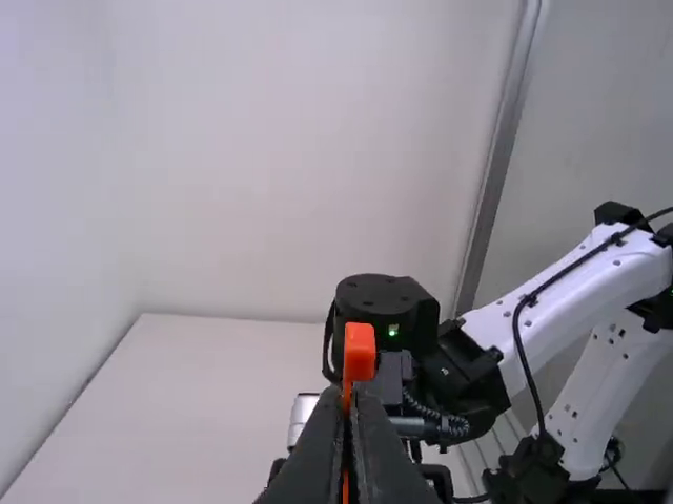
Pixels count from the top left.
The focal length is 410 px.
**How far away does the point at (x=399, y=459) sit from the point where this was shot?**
61 mm

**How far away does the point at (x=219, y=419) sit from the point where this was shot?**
717 mm

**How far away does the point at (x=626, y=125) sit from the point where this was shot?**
862 mm

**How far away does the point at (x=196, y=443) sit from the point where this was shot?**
664 mm

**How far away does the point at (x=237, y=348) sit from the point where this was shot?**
913 mm

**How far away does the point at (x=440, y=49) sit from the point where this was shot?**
823 mm

